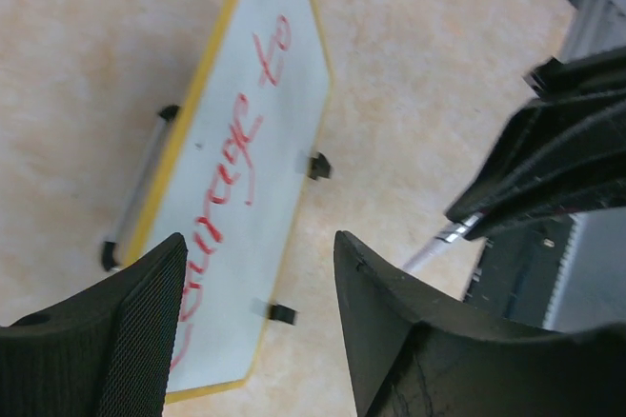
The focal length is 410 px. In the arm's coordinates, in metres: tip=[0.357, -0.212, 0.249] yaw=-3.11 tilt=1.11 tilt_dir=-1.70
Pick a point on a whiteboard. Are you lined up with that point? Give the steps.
Whiteboard: pixel (229, 179)
Where the gripper would land, going straight down: (211, 254)
Gap right in the image ≈ 0.008 m
Gap up in the image ≈ 0.044 m
Image right, in the arm's axes = (cos(yaw), sin(yaw)) = (cos(-3.11), sin(-3.11)) = (-1.000, -0.032)
Image up, in the arm's axes = (-sin(yaw), cos(yaw)) = (0.032, -1.000)
Move = gap right × image right + gap up × image up = 0.008 × (-1.000, -0.032) + 0.044 × (0.032, -1.000) = (-0.007, -0.044) m
Target = tip + move = (0.357, -0.212) + (-0.007, -0.044) = (0.350, -0.256) m
Length of the move = √((-0.007)² + (-0.044)²) = 0.045 m
Lined up (within 0.02 m)? 0.045 ≥ 0.02, so no
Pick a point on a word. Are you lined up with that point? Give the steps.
Word: pixel (207, 235)
Where the gripper would land, going straight down: (211, 254)
Gap right in the image ≈ -0.004 m
Gap up in the image ≈ 0.010 m
Image right, in the arm's axes = (cos(yaw), sin(yaw)) = (cos(-3.11), sin(-3.11)) = (-1.000, -0.032)
Image up, in the arm's axes = (-sin(yaw), cos(yaw)) = (0.032, -1.000)
Move = gap right × image right + gap up × image up = -0.004 × (-1.000, -0.032) + 0.010 × (0.032, -1.000) = (0.004, -0.010) m
Target = tip + move = (0.357, -0.212) + (0.004, -0.010) = (0.361, -0.222) m
Length of the move = √(0.004² + (-0.010)²) = 0.011 m
Lined up (within 0.02 m)? 0.011 < 0.02, so yes
